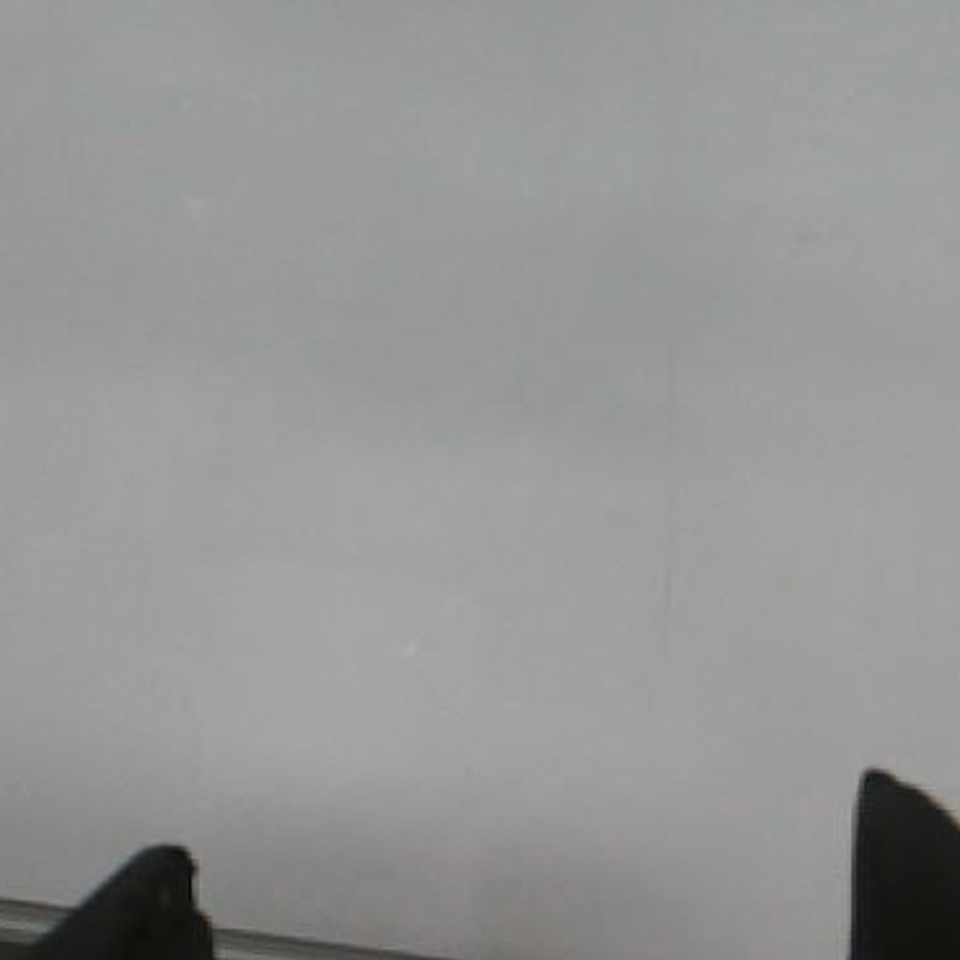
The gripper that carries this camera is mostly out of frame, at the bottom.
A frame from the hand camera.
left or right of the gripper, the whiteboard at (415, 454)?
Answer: left
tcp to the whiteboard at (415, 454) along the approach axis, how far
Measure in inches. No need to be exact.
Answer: 9 in
